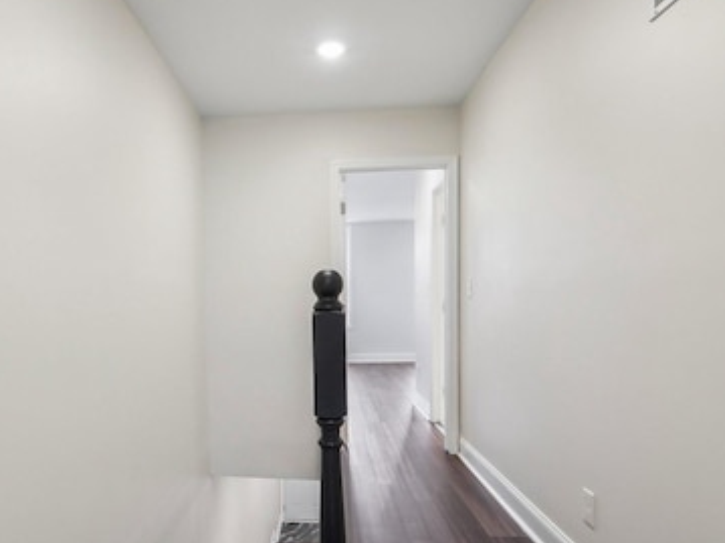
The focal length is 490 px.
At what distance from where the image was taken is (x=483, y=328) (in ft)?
10.2

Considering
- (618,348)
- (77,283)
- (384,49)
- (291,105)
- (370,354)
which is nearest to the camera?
(77,283)

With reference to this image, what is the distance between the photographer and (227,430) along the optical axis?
3.37 metres

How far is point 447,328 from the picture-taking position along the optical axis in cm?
361

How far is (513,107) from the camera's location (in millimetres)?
2712

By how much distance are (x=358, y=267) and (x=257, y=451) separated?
599 centimetres

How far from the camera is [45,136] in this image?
4.29 feet

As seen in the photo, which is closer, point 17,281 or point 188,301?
point 17,281

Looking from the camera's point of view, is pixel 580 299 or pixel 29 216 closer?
pixel 29 216

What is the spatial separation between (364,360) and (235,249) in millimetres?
5919

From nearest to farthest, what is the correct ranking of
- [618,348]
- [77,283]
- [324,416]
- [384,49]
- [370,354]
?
1. [324,416]
2. [77,283]
3. [618,348]
4. [384,49]
5. [370,354]

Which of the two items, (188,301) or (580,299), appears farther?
(188,301)

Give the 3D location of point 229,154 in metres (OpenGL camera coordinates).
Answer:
(-1.01, 0.85, -3.49)

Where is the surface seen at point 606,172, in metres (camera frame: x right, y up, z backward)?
(0.79, 0.32, -1.87)

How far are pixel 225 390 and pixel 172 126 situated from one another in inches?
73.2

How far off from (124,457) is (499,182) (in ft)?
7.79

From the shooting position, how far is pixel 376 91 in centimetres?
332

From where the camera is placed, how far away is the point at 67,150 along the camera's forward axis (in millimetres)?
1444

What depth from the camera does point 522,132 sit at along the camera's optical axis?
261 cm

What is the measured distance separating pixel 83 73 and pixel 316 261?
2.12 metres

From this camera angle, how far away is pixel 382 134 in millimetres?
3631

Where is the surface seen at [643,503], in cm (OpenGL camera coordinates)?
(82, -71, -162)

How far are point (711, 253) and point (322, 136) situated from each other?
2.63m
